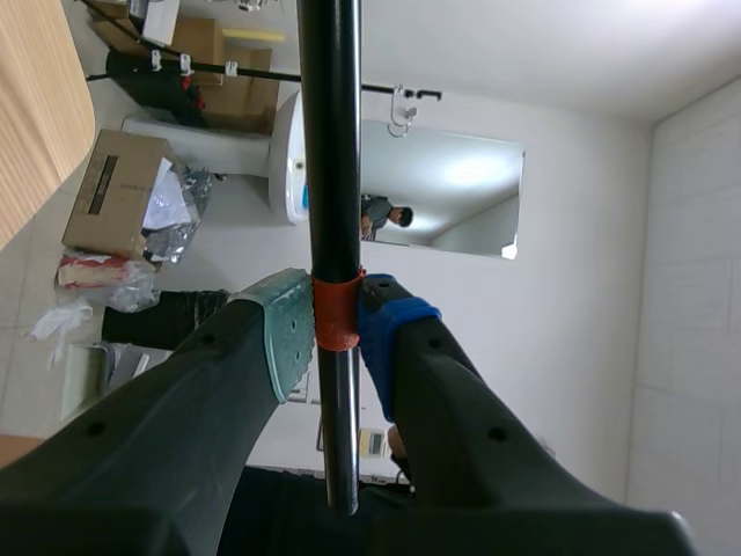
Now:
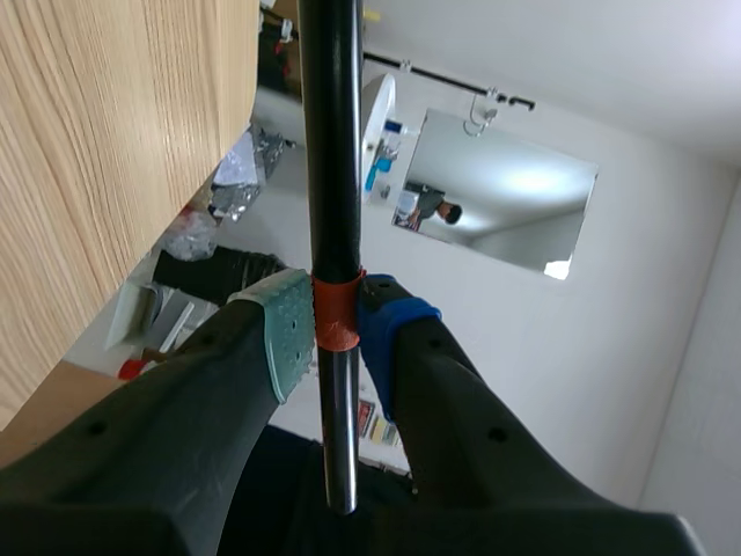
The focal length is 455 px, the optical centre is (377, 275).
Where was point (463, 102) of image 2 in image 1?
[383, 105]
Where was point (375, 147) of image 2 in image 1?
[305, 165]
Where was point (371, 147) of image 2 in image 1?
[300, 165]
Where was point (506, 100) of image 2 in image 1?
[414, 94]
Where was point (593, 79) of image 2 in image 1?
[500, 64]
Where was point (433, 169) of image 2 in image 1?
[371, 177]
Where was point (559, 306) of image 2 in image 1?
[515, 286]
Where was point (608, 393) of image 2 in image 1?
[578, 360]
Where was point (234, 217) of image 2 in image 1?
[173, 259]
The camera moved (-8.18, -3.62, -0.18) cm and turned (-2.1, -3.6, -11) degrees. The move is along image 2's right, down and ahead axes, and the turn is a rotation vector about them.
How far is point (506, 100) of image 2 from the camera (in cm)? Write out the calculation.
Same point in image 1: (414, 94)
Lens distortion: small
Corrected for the turn = (414, 94) rotated by (2.1, 3.6, 11) degrees = (480, 86)
Disparity in x = 480 - 506 = -26 px
Pixels from centre = 480 - 377 = 103 px
Depth = (focal length * move right - pixels from centre * move ahead) / disparity = (455 * (-8.18) - 103 * (-0.18)) / (-26) = (-3721.9 - (-18.54)) / (-26) = -3703.36 / (-26) = 142.4 cm
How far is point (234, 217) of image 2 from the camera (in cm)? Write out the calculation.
Same point in image 1: (173, 259)
Lens distortion: small
Corrected for the turn = (173, 259) rotated by (2.1, 3.6, 11) degrees = (214, 208)
Disparity in x = 214 - 234 = -20 px
Pixels from centre = 214 - 377 = -163 px
Depth = (focal length * move right - pixels from centre * move ahead) / disparity = (455 * (-8.18) - (-163) * (-0.18)) / (-20) = (-3721.9 - 29.34) / (-20) = -3751.24 / (-20) = 187.6 cm
